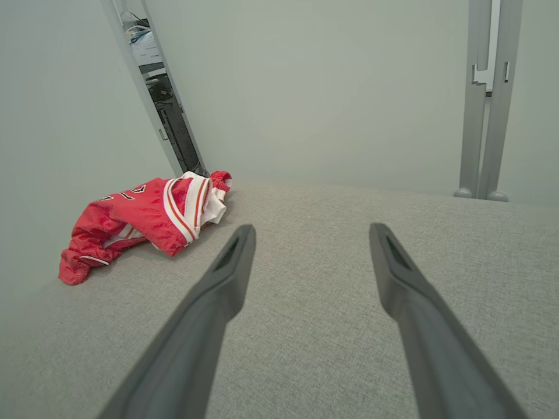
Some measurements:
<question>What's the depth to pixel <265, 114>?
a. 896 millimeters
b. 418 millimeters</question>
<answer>a</answer>
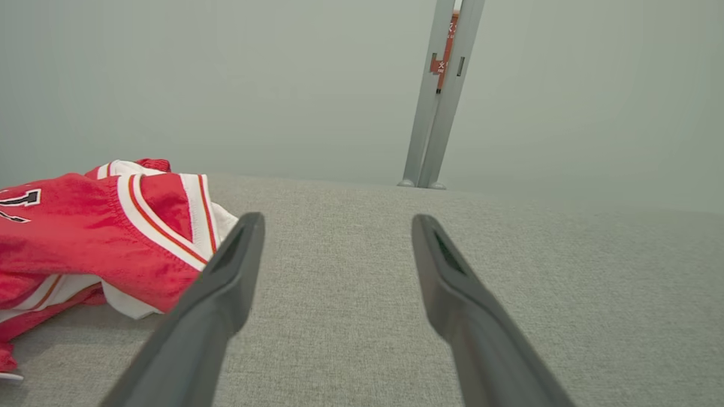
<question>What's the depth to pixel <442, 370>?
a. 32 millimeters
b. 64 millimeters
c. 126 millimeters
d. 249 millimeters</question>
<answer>d</answer>
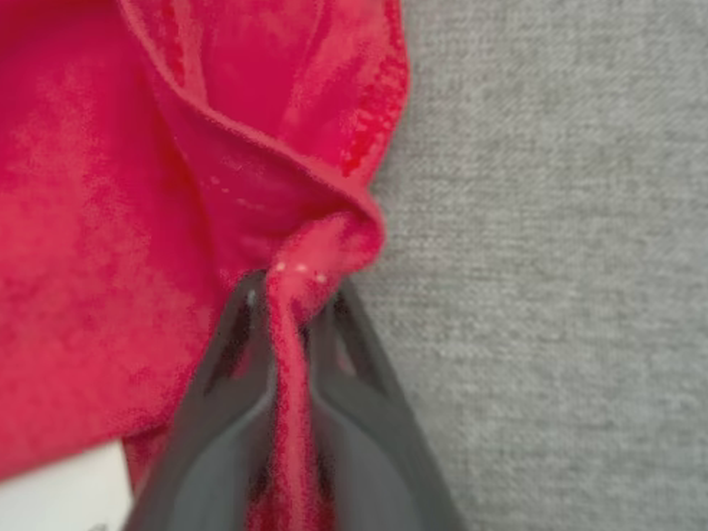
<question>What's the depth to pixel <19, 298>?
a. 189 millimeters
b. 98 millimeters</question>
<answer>b</answer>
